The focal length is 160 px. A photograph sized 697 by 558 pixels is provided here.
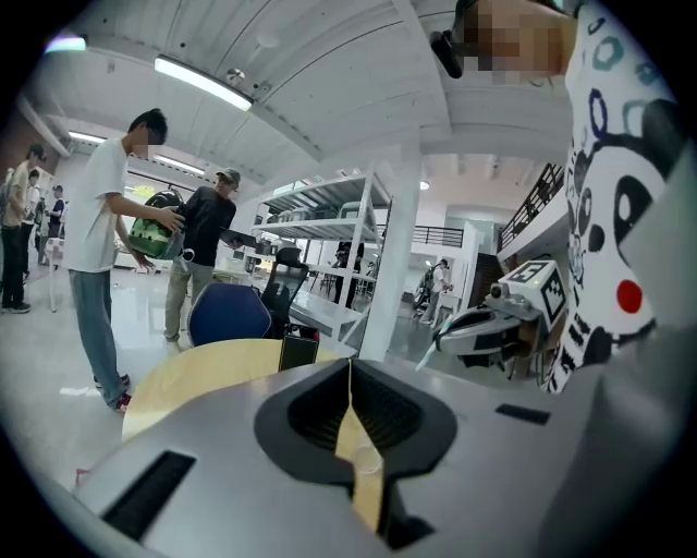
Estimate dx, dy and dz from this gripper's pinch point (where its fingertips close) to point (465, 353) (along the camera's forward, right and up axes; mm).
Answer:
(49, 129, -34)

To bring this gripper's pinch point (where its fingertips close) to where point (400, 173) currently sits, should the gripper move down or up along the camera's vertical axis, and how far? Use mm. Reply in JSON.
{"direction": "up", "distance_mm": 1203}

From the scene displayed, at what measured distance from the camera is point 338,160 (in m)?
2.212

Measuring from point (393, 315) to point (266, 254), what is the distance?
1907mm

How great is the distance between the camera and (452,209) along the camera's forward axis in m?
6.879

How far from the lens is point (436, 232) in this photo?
7.193m

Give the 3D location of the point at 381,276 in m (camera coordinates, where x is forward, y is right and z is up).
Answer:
(1.609, 0.330, 0.029)

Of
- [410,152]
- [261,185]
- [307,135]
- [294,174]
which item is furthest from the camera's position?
[261,185]

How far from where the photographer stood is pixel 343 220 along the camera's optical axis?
1.343m

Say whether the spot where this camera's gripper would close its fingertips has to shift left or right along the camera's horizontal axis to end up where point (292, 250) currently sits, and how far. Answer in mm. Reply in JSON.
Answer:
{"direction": "left", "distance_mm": 506}

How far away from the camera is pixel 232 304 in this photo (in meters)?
0.802

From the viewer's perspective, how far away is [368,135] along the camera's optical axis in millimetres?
1856

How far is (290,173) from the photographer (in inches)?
114.66

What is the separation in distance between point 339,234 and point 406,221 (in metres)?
0.779

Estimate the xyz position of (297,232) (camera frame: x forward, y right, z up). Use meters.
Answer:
(2.121, -0.681, 0.628)

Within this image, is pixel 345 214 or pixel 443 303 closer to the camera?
pixel 345 214

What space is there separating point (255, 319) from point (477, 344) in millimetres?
1025

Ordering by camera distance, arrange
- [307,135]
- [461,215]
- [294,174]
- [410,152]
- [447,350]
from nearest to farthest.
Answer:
1. [447,350]
2. [410,152]
3. [307,135]
4. [294,174]
5. [461,215]

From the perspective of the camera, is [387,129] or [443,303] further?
[443,303]

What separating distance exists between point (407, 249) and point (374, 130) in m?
1.709

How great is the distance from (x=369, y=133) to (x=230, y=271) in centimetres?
259.7

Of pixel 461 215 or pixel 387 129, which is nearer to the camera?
pixel 387 129

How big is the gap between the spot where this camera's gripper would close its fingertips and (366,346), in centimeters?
167.0

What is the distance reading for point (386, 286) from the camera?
1.581m

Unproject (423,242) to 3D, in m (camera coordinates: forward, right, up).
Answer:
(7.356, 3.561, 1.752)

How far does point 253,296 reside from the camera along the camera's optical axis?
0.906 meters

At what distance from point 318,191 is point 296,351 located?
5.946 feet
